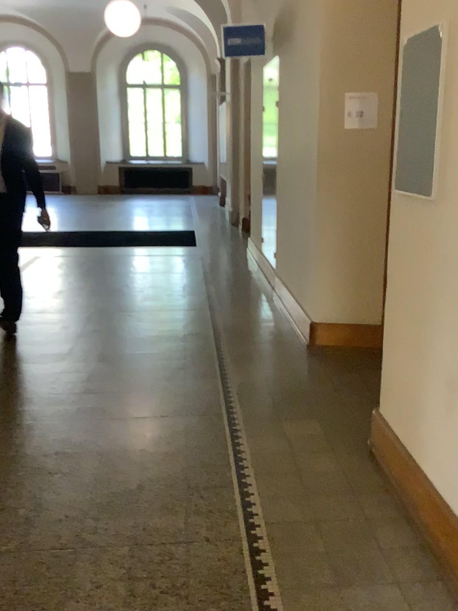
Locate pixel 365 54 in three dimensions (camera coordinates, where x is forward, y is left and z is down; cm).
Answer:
(436, -87, -159)

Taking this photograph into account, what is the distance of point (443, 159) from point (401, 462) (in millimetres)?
1229

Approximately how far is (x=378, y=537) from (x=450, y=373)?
27.6 inches

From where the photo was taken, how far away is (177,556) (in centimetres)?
245

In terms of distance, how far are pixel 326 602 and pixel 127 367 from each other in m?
2.55

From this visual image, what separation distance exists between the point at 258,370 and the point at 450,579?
2.27 meters

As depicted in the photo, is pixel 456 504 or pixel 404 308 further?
pixel 404 308

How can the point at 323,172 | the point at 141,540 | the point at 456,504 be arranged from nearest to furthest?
the point at 456,504 < the point at 141,540 < the point at 323,172

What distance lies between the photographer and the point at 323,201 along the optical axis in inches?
181

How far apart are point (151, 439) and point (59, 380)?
3.50ft

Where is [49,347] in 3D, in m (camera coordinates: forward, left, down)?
(4.87, 1.25, 0.30)

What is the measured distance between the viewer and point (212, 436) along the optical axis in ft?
11.3

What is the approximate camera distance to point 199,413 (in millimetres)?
3739

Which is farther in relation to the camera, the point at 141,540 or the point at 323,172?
the point at 323,172

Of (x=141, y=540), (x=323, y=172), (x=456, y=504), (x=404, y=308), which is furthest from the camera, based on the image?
(x=323, y=172)

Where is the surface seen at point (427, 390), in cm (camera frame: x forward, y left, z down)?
(255, -74, 32)

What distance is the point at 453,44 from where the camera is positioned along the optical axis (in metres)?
2.24

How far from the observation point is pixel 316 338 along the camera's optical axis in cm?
487

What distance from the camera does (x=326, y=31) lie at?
14.3ft

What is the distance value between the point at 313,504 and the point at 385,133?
2.67 m

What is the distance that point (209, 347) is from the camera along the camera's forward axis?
488cm

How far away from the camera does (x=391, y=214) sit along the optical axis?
3.00 metres
